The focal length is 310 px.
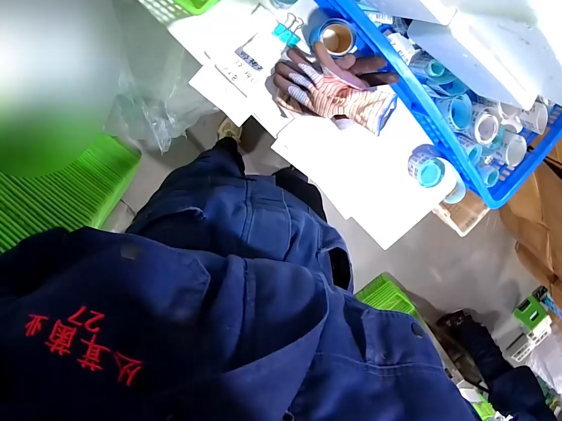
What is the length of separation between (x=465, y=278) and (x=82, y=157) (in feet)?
7.140

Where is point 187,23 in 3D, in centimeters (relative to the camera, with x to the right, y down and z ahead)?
(-15.4, -27.7, 39.4)

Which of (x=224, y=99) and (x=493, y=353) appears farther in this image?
(x=493, y=353)

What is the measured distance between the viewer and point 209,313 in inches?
6.92

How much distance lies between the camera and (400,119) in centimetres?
49.2

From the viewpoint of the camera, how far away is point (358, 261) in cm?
161.9

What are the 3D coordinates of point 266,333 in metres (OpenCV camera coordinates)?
(-0.010, 0.072, 0.172)

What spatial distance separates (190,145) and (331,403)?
3.940 ft

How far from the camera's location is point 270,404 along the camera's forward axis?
0.437 ft

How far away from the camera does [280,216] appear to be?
0.421 m

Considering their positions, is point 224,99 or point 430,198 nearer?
point 224,99

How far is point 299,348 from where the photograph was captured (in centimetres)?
15.7

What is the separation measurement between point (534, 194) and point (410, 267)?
87.1 cm

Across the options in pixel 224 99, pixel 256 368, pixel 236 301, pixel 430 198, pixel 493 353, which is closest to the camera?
pixel 256 368

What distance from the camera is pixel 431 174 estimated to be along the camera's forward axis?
1.717 ft

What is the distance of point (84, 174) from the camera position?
2.654 feet

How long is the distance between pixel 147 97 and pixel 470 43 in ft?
2.635

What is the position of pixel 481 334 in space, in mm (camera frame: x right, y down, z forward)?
(1399, 921, 1761)

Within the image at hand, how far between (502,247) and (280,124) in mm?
1932

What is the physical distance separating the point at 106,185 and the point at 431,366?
959 millimetres

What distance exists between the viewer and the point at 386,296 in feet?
5.211

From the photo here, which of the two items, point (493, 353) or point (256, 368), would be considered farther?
point (493, 353)

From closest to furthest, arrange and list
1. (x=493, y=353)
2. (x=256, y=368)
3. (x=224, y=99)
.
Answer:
(x=256, y=368)
(x=224, y=99)
(x=493, y=353)
